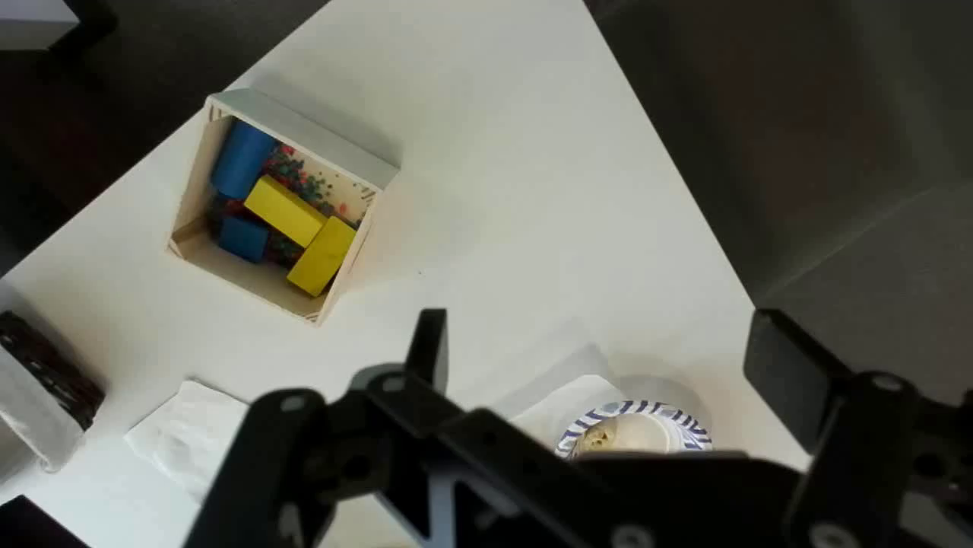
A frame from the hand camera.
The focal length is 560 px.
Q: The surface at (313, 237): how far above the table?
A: 2 cm
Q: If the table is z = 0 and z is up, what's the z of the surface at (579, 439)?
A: 2 cm
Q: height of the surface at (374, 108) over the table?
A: 0 cm
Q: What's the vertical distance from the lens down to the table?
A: 45 cm
